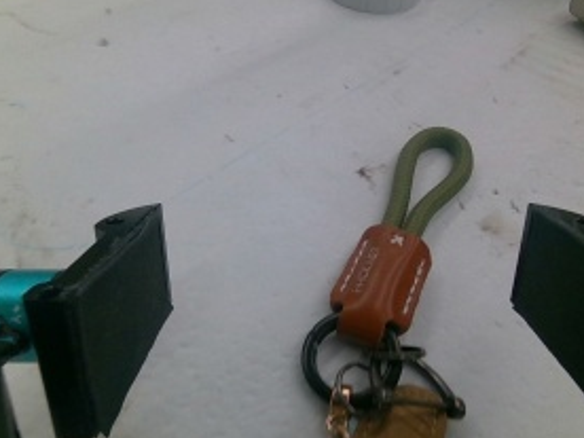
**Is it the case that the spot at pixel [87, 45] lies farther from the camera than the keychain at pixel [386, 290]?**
yes

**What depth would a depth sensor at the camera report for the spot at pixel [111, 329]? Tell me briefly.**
Close to 76 mm.

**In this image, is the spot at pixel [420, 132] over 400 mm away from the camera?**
no

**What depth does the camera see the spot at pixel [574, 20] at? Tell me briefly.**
271 mm, roughly.

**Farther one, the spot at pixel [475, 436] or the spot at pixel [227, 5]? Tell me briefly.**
My answer is the spot at pixel [227, 5].

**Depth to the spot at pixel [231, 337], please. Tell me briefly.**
Somewhere near 137 mm.

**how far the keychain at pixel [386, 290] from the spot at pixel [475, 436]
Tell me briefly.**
45 mm or so.

